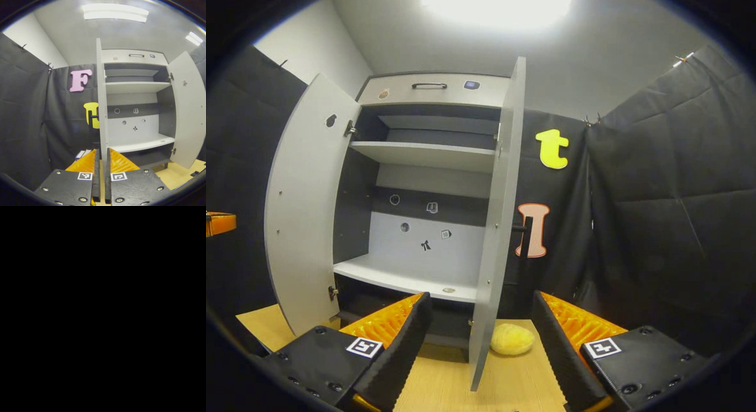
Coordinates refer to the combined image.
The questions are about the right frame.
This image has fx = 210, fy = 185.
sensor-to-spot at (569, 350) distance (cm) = 6
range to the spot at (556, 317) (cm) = 10
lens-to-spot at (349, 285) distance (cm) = 55
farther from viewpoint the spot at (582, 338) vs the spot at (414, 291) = spot at (414, 291)
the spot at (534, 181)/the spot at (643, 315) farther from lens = spot at (534, 181)
